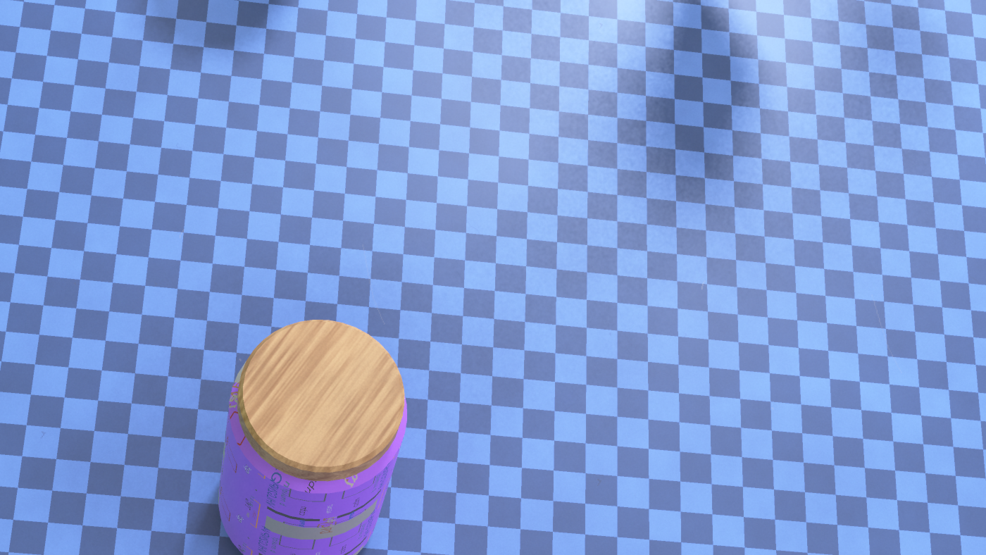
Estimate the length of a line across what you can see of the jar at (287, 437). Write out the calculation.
Real span ≈ 8.1 cm
Edges: (226, 430), (398, 450)
Span in the image = sqrt((398 - 226)^2 + (450 - 430)^2) = 173 px
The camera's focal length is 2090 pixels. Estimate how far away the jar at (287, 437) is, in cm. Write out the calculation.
Distance from the camera = focal length * real span / span in the image = 2090 * 8.1 / 173 = 97.9 cm
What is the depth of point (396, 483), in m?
1.11
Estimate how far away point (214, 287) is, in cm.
114.7
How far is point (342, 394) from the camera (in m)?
0.97
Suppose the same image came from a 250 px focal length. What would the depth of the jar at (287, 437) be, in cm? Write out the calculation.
Distance from the camera = focal length * real span / span in the image = 250 * 8.1 / 173 = 11.7 cm
